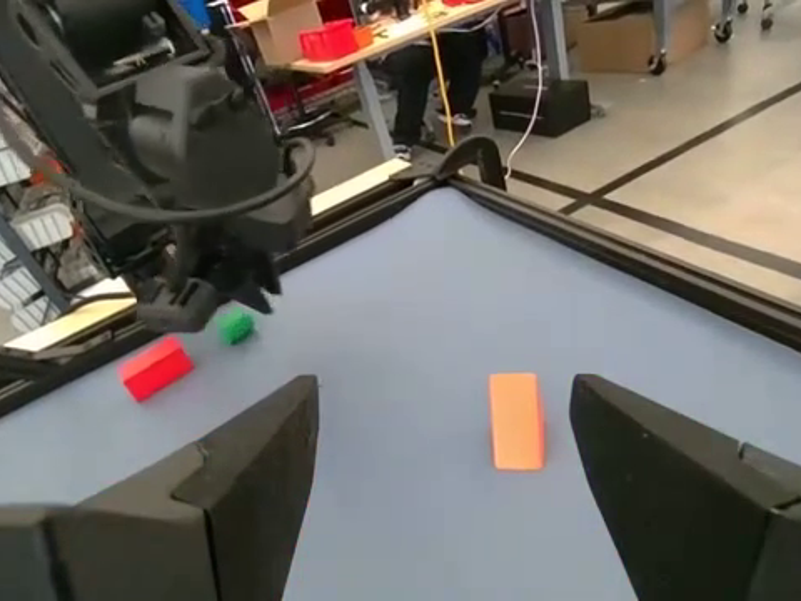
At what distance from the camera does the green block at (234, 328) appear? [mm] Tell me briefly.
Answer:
Approximately 527 mm.
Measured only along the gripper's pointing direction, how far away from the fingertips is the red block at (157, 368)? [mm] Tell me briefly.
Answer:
Around 345 mm to go.
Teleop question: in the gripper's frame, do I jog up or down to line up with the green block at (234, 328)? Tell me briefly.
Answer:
You'd move down.
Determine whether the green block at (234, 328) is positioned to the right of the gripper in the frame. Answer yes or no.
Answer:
no
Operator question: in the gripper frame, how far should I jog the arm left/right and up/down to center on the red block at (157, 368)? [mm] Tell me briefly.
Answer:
The gripper should go 226 mm left and 172 mm down.
